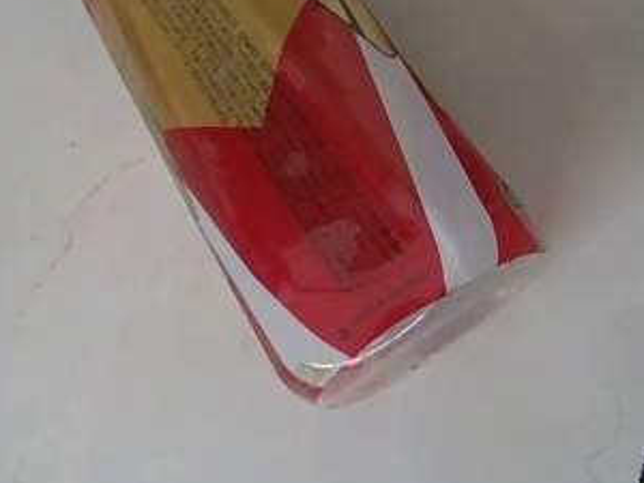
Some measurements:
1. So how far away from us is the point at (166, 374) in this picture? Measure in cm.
I'd estimate 26.4 centimeters.
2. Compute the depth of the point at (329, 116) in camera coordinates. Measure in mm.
Close to 186 millimeters.
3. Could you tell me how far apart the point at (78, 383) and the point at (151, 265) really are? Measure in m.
Approximately 0.046 meters.
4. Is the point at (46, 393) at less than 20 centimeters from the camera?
no
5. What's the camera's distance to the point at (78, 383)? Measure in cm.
Estimated at 27.4 centimeters.
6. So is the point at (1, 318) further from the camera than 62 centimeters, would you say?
no
